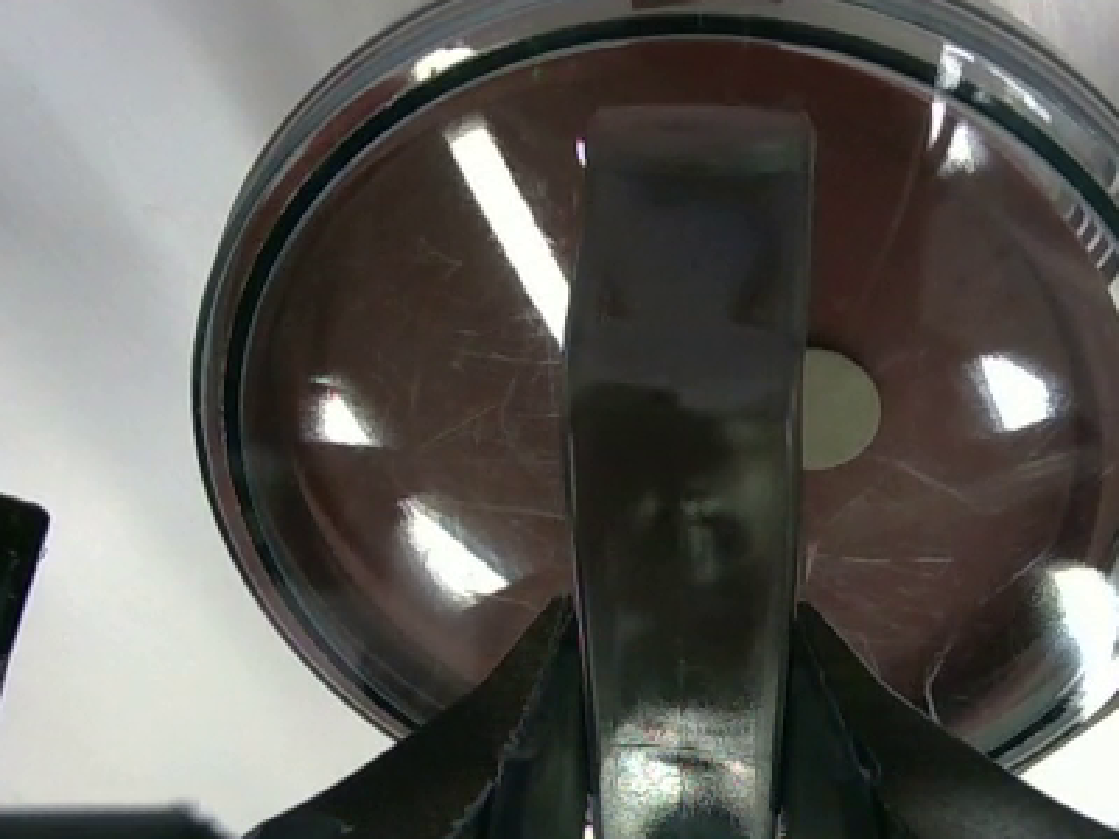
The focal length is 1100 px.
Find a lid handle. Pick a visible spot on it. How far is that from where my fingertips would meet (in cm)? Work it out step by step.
Where the fingertips would meet: at (686, 627), depth ≈ 14.9 cm
Lid handle: at (689, 362), depth ≈ 10.5 cm
Forward = object depth - fingertip depth = 10.5 - 14.9 = -4.4 cm
Right of the fingertips ≈ 0.1 cm
Down from the fingertips ≈ -3.1 cm
Straight-line distance = √(forward² + right² + down²) = √((-4.4)² + 0.1² + (-3.1)²) = 5.4 cm
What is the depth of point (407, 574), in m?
0.166
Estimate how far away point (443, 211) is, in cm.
13.6
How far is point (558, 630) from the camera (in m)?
0.131
